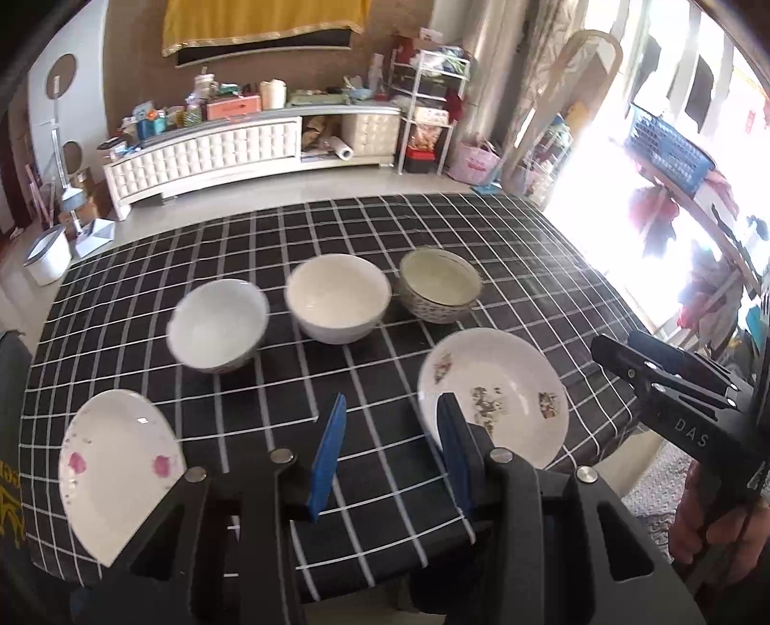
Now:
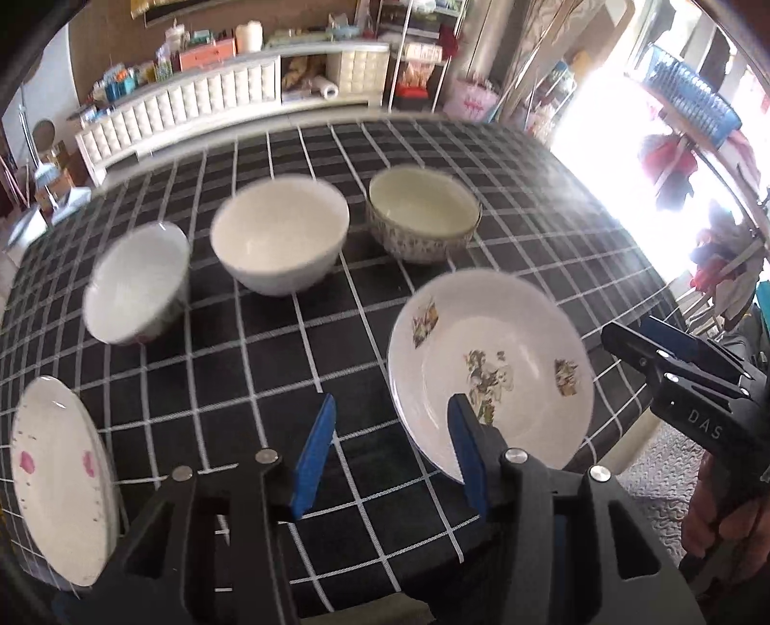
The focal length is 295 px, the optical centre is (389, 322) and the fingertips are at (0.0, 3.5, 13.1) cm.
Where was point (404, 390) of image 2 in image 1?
[429, 412]
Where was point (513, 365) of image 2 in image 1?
[507, 397]
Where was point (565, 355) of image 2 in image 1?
[546, 389]
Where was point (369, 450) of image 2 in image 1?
[402, 459]
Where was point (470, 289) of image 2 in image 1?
[475, 342]
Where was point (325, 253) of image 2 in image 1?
[374, 317]
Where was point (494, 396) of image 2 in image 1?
[492, 419]
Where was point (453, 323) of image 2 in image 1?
[462, 367]
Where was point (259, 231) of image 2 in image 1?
[320, 295]
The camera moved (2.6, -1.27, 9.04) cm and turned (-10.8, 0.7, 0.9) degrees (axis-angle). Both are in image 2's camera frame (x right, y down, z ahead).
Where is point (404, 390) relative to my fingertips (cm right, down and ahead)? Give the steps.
Same point in image 1: (429, 412)
Lens distortion: too large to triangulate
Depth: about 19.4 cm
Right of the camera = (x - centre x) * depth / focal length = (404 - 389) * 19.4 / 295 = 1.0 cm
Down from the camera = (y - centre y) * depth / focal length = (390 - 322) * 19.4 / 295 = 4.5 cm
Offset = (right, down, depth) - fingertips = (1.0, 4.5, 19.4) - (0.0, 3.5, 13.1) = (1.0, 1.0, 6.3) cm
Would closing now pinch that exact spot? no
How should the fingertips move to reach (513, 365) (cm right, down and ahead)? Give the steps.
Same point in image 1: (507, 397)
Lens distortion: too large to triangulate
Depth: about 23.5 cm
Right of the camera: about 10.5 cm
Down from the camera: about 3.7 cm
Offset = (right, down, depth) - fingertips = (10.5, 3.7, 23.5) - (0.0, 3.5, 13.1) = (10.5, 0.2, 10.4) cm
Would closing now pinch that exact spot? no
